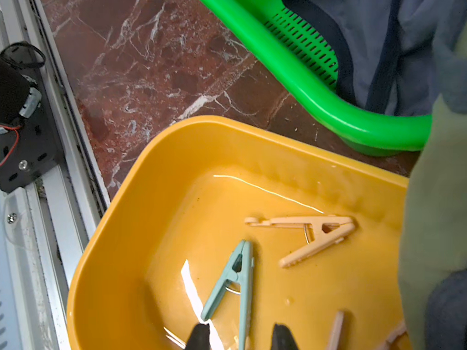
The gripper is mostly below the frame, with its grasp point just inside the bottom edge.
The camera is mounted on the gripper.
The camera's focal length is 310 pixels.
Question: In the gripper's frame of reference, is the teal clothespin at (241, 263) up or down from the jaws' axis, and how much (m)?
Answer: down 0.074

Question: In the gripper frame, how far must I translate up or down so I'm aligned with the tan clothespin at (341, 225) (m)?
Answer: down 0.044

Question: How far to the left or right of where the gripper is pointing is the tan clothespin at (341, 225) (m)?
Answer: right 0.070

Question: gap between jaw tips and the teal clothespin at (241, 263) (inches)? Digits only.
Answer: 5.1

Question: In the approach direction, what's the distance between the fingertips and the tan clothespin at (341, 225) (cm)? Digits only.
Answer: 11.1

